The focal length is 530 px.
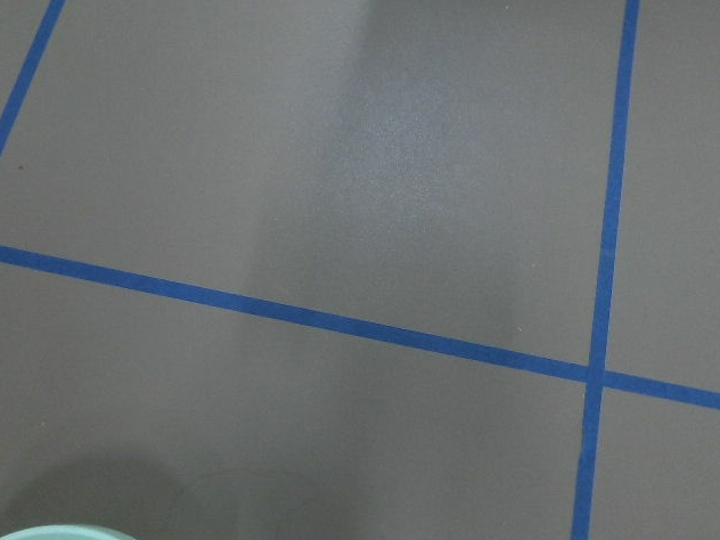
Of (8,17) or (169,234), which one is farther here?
(8,17)

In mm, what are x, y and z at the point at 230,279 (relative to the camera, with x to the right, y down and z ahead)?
(-81, 6, 328)

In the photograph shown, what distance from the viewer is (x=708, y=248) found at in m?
0.34

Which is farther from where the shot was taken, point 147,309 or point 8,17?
point 8,17

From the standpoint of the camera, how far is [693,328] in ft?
1.09

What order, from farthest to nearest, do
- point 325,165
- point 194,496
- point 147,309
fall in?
point 325,165, point 147,309, point 194,496

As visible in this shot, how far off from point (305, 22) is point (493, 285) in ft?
0.74

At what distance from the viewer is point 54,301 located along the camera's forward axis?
0.32 metres

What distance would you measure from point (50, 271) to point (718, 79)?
47.0 cm

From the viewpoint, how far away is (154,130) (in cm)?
34.7

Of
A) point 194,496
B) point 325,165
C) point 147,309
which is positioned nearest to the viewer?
point 194,496

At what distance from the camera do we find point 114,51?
1.179 ft

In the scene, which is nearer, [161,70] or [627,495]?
[627,495]

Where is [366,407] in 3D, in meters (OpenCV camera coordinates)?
(0.004, 0.082, 0.314)

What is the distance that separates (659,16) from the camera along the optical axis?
0.38 m

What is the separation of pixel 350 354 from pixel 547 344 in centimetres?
12.2

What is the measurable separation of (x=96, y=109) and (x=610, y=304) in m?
0.36

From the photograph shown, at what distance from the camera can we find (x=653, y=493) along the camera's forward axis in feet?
1.01

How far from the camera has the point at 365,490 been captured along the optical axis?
0.30 meters

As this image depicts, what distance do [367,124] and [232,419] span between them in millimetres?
207

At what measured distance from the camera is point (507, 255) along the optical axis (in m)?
0.34

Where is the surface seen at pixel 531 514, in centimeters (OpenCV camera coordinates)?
(9.9, 14.1, 30.4)
